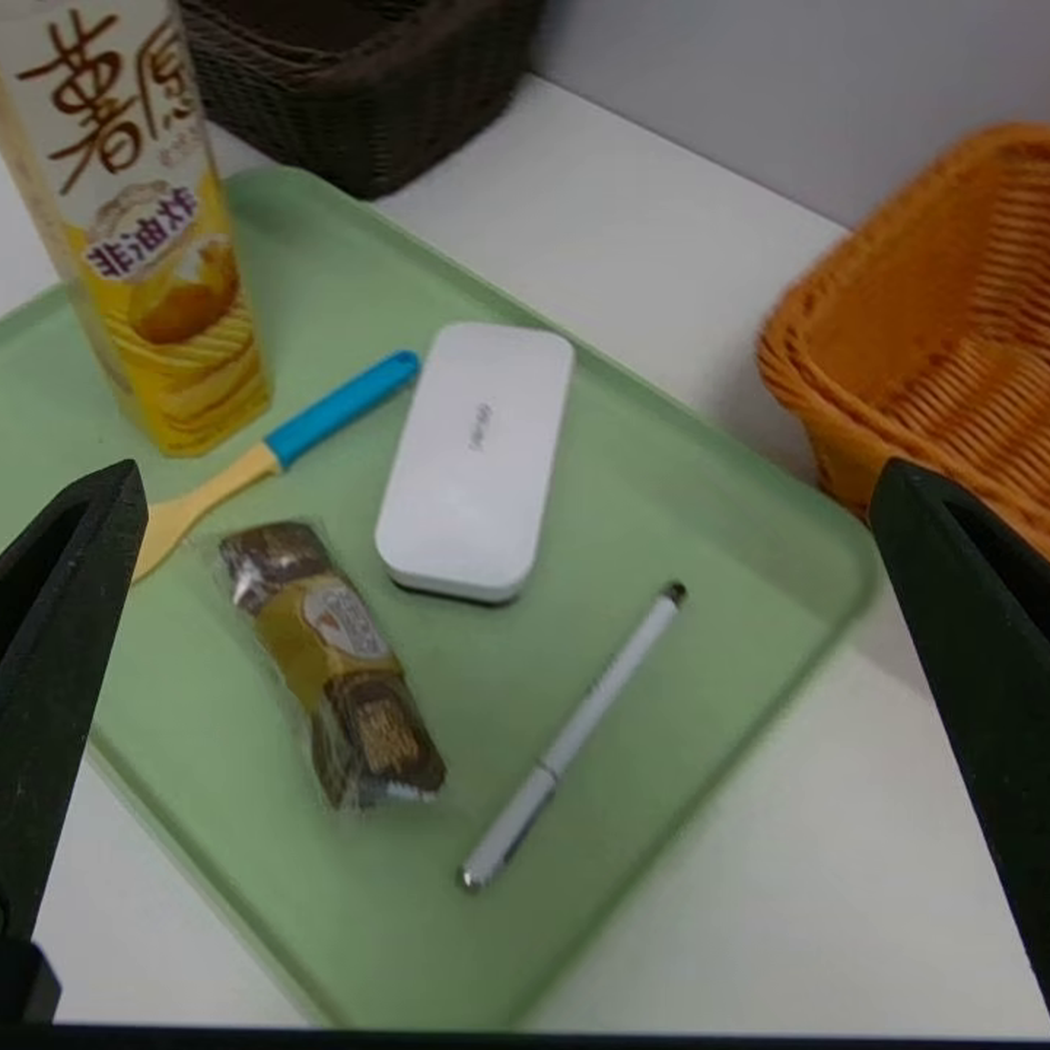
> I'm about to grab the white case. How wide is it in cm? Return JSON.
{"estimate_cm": 6.0}
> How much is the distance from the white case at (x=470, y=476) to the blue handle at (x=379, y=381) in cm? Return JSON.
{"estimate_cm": 7.3}
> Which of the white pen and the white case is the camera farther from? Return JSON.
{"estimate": "white case"}
